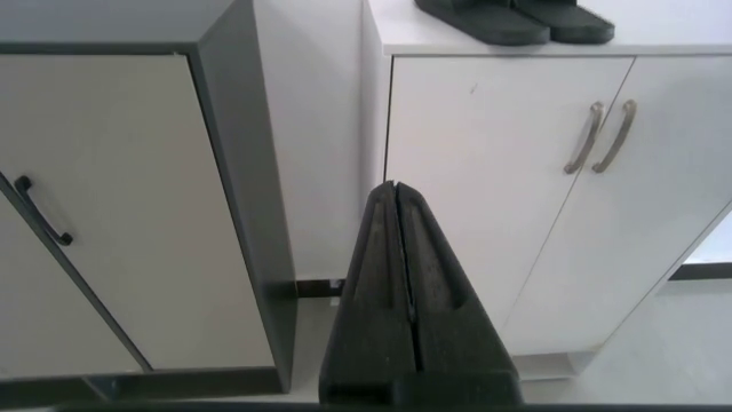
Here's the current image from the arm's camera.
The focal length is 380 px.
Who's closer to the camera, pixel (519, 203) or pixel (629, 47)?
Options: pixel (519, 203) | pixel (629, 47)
pixel (629, 47)
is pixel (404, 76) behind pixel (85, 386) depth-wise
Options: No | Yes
No
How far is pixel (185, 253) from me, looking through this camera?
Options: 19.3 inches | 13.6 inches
19.3 inches
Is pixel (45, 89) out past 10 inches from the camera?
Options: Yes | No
Yes
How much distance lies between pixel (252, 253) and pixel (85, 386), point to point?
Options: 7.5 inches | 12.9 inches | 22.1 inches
22.1 inches
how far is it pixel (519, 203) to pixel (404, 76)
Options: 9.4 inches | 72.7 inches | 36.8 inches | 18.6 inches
9.4 inches
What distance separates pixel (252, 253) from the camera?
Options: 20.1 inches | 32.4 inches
20.1 inches
